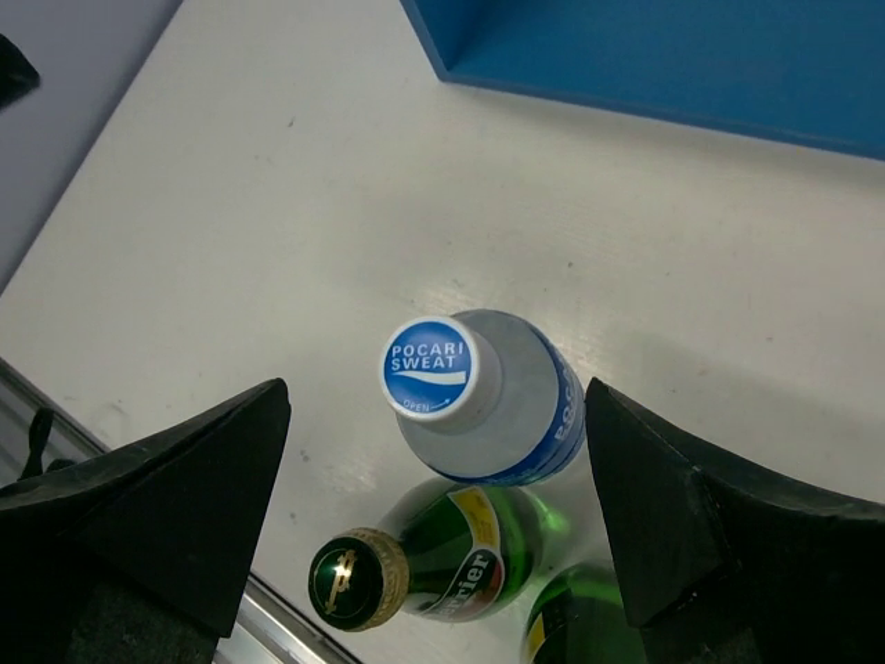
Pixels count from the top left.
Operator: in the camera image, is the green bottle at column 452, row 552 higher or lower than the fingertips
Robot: lower
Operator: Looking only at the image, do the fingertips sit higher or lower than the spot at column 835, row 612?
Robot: higher
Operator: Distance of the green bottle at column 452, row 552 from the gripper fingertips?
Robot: about 3.2 inches
